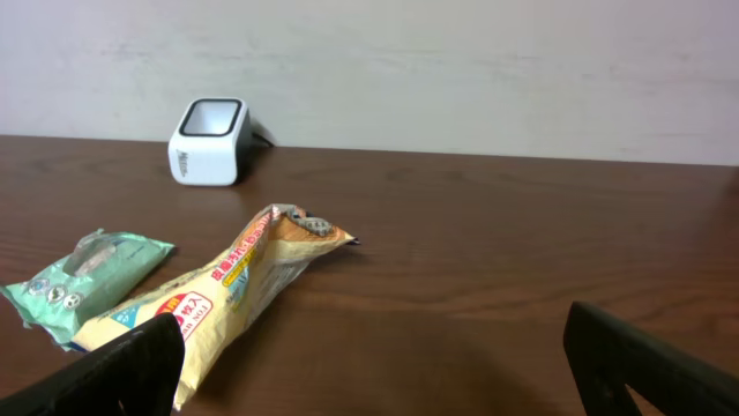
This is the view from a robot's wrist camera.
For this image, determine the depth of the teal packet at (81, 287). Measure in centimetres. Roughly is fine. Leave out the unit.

29

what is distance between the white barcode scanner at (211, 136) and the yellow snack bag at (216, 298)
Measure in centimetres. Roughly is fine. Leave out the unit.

30

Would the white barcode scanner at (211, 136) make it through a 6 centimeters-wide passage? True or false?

false

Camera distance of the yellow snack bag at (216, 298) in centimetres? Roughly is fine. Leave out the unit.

24

